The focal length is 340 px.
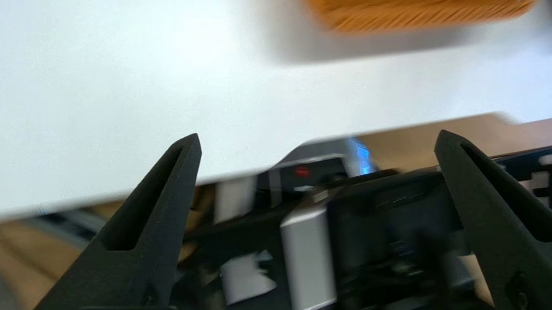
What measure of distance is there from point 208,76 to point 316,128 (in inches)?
5.56

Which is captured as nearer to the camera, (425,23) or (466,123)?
(425,23)

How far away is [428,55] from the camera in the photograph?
443 millimetres

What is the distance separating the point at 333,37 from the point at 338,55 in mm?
23

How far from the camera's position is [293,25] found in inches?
15.62

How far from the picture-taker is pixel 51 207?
1.169 ft

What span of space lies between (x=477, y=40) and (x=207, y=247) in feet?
1.504

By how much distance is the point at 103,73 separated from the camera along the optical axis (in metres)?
0.354

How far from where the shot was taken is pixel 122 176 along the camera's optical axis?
0.369m

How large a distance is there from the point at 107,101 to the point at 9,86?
84 mm

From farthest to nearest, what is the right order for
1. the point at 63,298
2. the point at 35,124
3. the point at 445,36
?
the point at 445,36 → the point at 35,124 → the point at 63,298

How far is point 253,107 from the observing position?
39.5 centimetres

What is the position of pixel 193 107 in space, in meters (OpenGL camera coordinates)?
(-0.090, 0.052, -0.379)

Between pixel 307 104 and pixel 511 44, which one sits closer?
pixel 307 104

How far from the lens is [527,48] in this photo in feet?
1.591

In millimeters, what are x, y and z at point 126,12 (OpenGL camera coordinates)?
(-151, 145, -352)

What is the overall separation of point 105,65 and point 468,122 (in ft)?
1.554

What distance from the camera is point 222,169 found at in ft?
1.289

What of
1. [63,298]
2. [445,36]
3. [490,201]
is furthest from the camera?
[445,36]

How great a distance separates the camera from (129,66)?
0.359 metres

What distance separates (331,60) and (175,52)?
182 mm

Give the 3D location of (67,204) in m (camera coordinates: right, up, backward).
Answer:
(-0.218, -0.052, -0.365)
